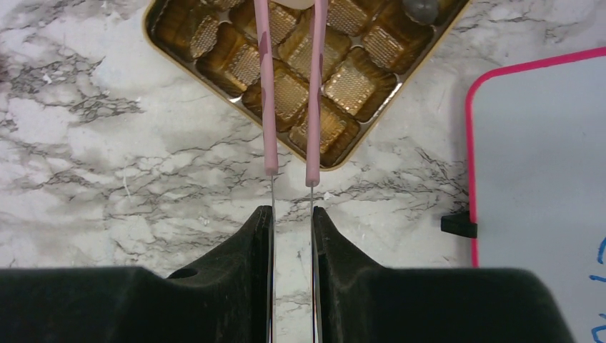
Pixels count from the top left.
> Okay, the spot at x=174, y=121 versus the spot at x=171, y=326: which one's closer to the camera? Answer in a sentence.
It's the spot at x=171, y=326.
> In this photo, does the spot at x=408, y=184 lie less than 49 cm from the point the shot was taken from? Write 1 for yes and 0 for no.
1
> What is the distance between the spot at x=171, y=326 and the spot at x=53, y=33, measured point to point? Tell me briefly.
Around 34.6 cm, point to point.
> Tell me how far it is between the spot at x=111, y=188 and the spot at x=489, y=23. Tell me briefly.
approx 37.9 cm
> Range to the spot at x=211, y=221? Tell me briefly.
Depth: 30.2 cm.
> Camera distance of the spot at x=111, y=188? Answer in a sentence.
I'd say 29.8 cm.
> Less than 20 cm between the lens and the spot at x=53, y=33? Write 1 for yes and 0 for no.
0
